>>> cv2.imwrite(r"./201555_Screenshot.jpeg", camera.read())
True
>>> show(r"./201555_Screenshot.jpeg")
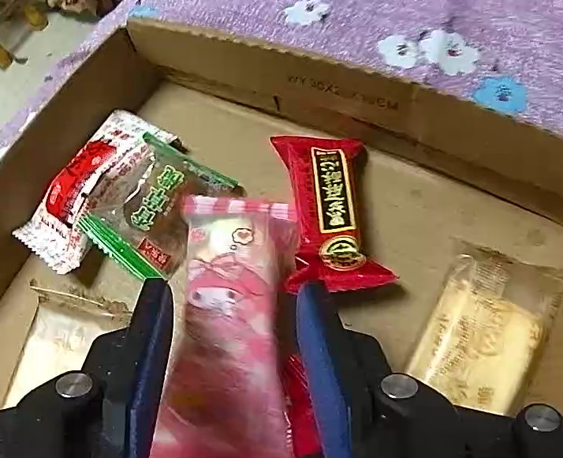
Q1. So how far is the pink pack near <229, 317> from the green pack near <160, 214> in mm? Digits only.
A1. 53

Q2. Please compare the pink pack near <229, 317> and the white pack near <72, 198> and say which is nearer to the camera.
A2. pink pack

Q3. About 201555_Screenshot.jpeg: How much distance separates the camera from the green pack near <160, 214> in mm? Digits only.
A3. 167

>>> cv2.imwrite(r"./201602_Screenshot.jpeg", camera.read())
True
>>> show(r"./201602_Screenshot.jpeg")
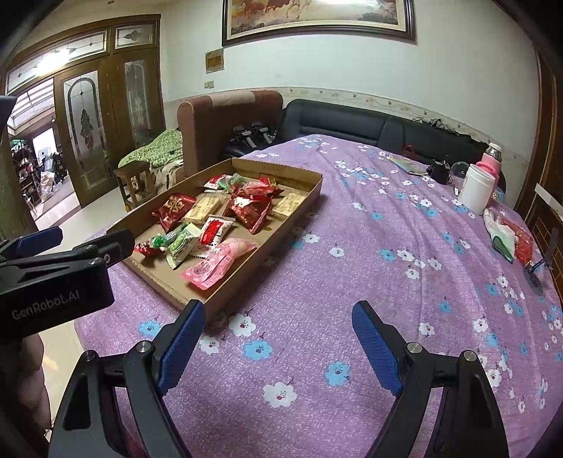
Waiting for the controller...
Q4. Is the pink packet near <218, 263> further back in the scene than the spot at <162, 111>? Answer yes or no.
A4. no

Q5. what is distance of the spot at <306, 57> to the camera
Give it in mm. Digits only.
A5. 1365

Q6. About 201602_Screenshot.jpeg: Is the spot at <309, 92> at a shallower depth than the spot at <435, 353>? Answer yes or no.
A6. no

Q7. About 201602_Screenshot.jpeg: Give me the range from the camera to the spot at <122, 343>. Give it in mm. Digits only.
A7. 150

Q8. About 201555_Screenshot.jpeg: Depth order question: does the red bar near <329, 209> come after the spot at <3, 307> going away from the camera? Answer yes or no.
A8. no

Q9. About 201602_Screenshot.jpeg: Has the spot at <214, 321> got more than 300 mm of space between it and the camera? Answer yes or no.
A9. no

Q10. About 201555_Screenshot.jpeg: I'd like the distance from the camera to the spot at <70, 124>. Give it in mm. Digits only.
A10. 188

